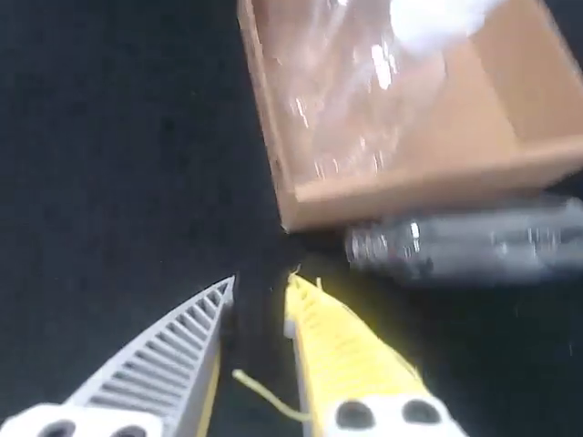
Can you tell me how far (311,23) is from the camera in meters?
0.26

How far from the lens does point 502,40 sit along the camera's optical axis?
257 mm

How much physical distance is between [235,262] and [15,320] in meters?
0.11

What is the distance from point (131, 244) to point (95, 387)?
0.14 meters

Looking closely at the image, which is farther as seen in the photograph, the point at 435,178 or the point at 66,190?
the point at 66,190

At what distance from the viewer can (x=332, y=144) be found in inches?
9.52

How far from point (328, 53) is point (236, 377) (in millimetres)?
194

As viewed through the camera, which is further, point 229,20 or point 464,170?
point 229,20

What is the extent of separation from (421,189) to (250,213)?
8.9cm

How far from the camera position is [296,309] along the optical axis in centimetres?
11.5

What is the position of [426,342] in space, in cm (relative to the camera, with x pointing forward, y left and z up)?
(20.9, -7.3, -6.4)

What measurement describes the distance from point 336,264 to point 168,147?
114 millimetres

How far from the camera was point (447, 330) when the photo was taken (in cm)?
21.1

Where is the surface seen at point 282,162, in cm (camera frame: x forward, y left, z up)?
(18.8, -0.1, 2.4)

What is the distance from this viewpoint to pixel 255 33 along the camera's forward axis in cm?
21.0

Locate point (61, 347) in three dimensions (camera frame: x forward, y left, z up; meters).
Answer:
(0.198, 0.105, -0.062)

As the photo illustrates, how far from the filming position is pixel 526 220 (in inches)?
7.71

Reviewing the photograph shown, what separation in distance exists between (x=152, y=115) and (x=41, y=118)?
6.2 centimetres

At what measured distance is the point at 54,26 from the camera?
25.9cm

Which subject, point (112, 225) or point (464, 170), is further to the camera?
point (112, 225)

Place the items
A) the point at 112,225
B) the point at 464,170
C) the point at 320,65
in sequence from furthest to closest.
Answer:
the point at 320,65 > the point at 112,225 > the point at 464,170

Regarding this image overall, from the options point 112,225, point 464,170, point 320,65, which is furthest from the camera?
point 320,65

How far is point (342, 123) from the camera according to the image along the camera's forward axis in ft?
0.81
